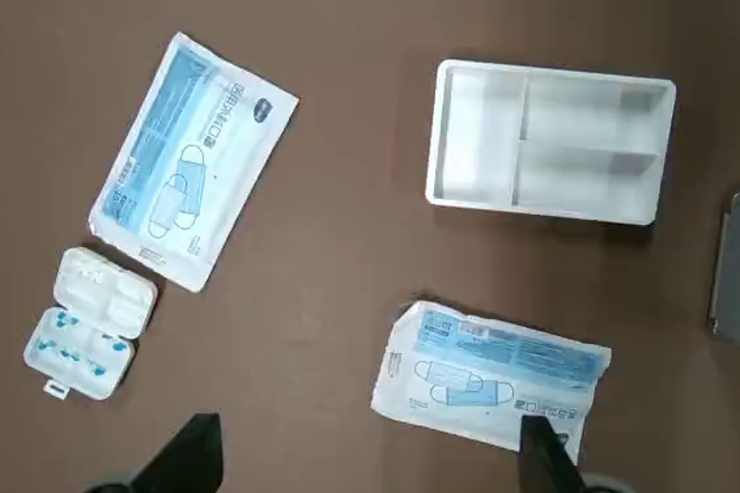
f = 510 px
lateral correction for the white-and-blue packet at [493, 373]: right
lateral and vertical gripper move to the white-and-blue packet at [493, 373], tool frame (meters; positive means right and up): [0.10, -0.13]
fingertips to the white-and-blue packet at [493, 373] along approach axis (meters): 0.40
